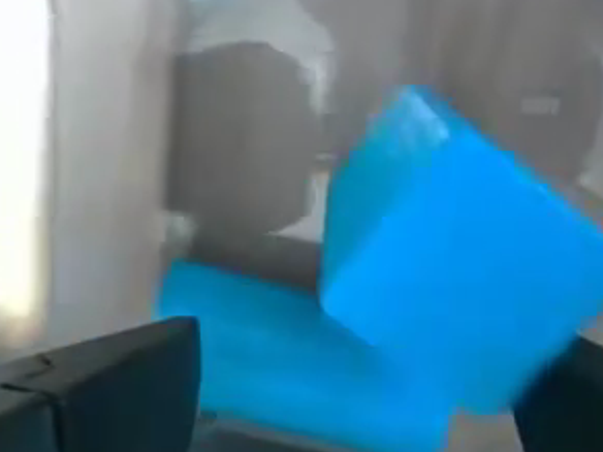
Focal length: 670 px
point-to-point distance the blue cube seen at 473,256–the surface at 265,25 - 8 cm.
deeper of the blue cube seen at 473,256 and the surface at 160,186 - The surface at 160,186.
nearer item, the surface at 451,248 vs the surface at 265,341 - The surface at 451,248.
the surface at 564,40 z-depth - 14 cm.
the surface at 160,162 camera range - 15 cm.
